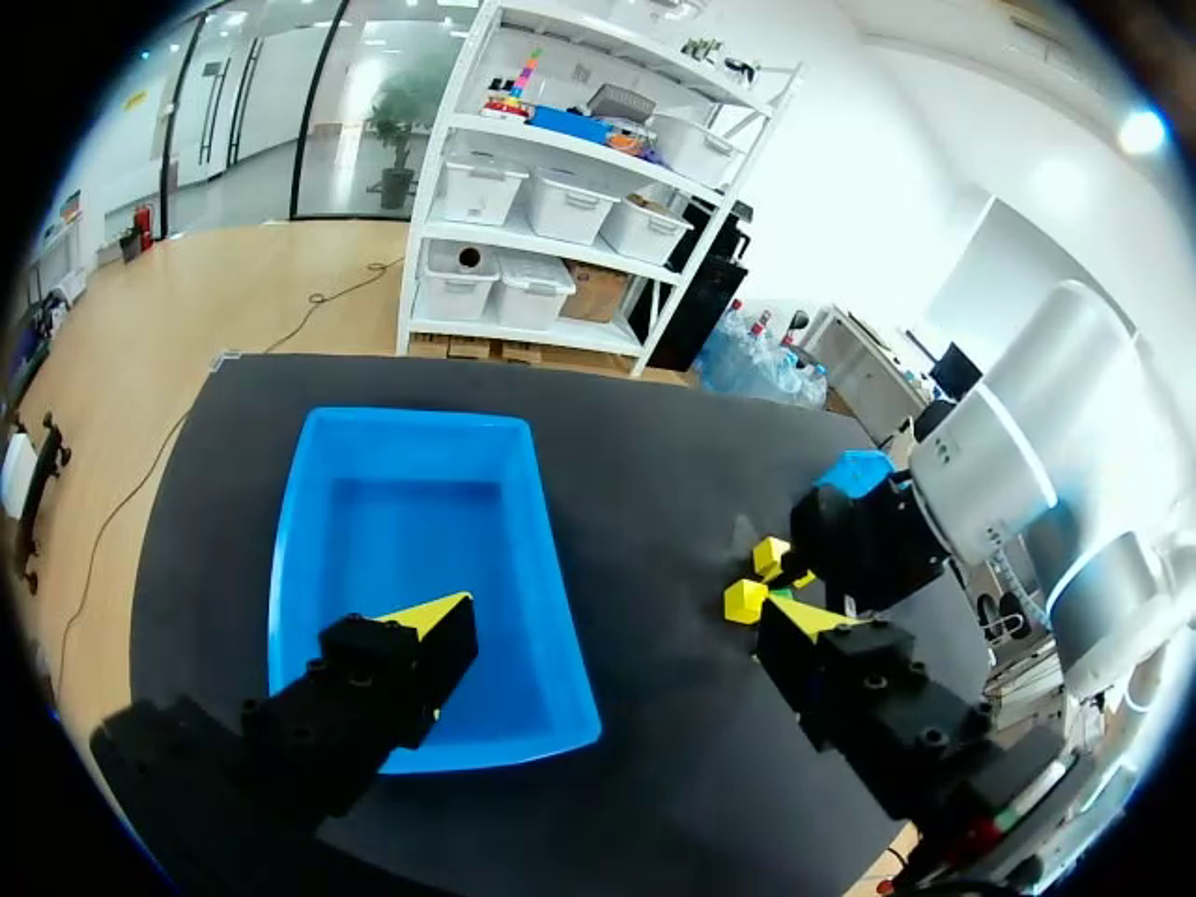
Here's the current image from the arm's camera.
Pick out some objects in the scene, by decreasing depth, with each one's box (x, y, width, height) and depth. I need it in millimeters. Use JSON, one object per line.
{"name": "large plastic water bottle", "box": [695, 299, 54, 80], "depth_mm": 1895}
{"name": "white storage shelf", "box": [409, 297, 234, 60], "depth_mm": 1763}
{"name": "cardboard box", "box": [561, 260, 67, 63], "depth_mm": 1627}
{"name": "clear plastic bin", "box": [495, 250, 81, 79], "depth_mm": 1397}
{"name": "clear plastic bin", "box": [602, 198, 91, 67], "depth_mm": 1346}
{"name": "clear plastic bin", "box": [417, 241, 82, 79], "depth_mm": 1269}
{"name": "white storage shelf", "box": [422, 200, 258, 84], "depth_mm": 1201}
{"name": "clear plastic bin", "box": [529, 168, 91, 77], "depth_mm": 1181}
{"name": "clear plastic bin", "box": [443, 151, 86, 75], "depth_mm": 1046}
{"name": "white storage shelf", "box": [448, 112, 273, 94], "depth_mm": 1011}
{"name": "blue block", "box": [815, 450, 78, 49], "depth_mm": 481}
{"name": "yellow block", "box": [753, 536, 37, 47], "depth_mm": 367}
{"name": "yellow block", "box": [723, 579, 45, 45], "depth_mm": 318}
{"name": "blue plastic tray", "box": [267, 407, 335, 367], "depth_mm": 265}
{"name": "yellow block", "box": [768, 594, 93, 47], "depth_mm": 90}

